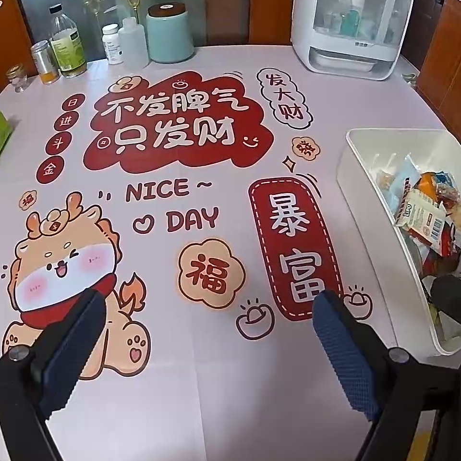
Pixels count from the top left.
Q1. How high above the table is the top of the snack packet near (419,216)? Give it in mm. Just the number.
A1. 103

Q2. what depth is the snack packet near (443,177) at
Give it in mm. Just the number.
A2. 367

